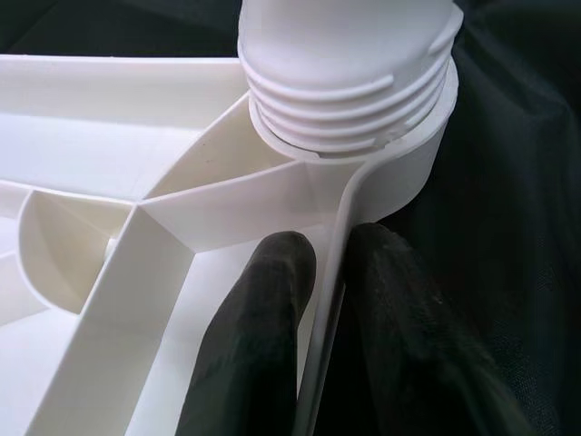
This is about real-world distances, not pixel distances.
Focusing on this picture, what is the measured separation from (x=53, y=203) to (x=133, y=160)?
49 mm

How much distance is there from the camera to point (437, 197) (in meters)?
0.14

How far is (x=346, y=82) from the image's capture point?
7.5 cm

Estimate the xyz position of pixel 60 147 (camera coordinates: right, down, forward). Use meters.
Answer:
(-0.124, -0.036, 0.197)

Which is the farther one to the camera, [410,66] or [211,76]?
[211,76]

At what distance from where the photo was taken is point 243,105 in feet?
0.41

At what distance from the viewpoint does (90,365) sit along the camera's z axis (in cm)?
10.6

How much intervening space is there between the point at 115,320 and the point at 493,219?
0.13 m

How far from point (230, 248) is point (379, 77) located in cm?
8.9

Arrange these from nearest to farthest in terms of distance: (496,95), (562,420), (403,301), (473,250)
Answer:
(403,301) < (562,420) < (473,250) < (496,95)

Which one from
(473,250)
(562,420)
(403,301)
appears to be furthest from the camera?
(473,250)

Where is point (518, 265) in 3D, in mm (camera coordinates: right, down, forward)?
(72, 16, 117)

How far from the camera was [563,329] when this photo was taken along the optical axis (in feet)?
0.35

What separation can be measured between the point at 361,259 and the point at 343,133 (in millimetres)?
29

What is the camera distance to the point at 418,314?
60 millimetres

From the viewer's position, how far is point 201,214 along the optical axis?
0.12 m

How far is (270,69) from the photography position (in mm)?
81

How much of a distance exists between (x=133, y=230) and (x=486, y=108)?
0.478 feet

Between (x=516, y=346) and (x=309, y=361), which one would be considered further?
(x=516, y=346)

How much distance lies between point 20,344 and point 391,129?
16.2 centimetres

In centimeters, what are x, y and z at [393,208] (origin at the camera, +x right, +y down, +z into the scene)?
(3.4, -0.2, 12.4)

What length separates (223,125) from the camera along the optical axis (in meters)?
0.13

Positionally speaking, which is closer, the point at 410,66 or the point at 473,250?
the point at 410,66
